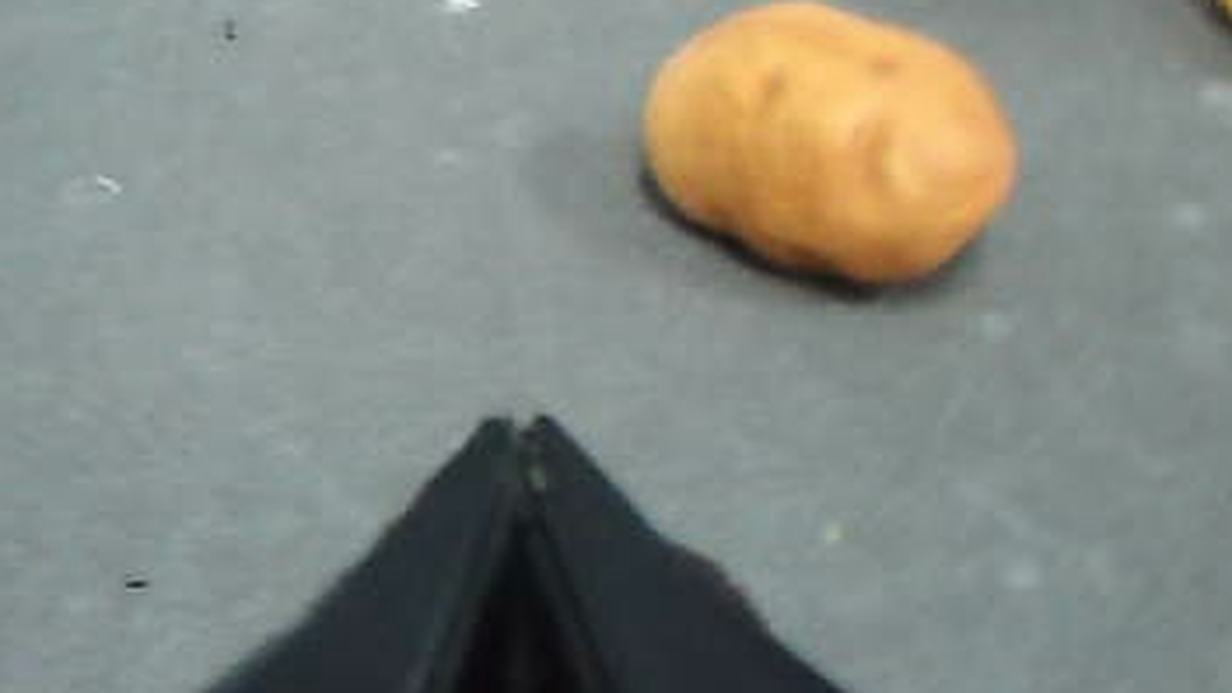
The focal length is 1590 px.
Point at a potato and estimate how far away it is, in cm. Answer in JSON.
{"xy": [827, 138], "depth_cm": 34.7}
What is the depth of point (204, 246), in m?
0.395
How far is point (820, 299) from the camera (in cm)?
37.0
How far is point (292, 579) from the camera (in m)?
0.297
